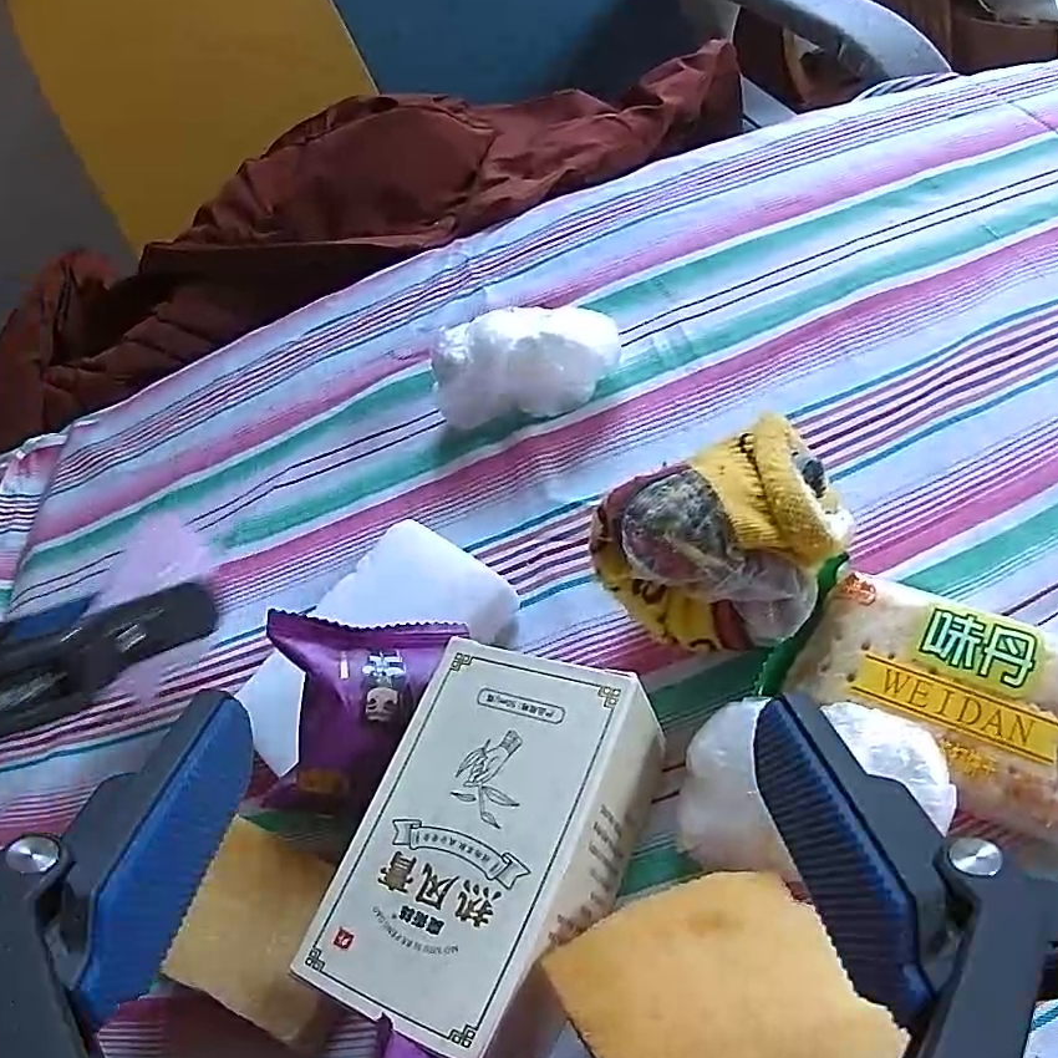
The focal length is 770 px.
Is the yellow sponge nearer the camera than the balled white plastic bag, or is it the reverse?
The yellow sponge

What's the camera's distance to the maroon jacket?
~49.4 cm

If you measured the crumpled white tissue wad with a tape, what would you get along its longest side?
~7.5 cm

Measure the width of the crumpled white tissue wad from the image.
~4.6 cm

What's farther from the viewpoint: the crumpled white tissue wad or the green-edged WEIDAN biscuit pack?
The crumpled white tissue wad

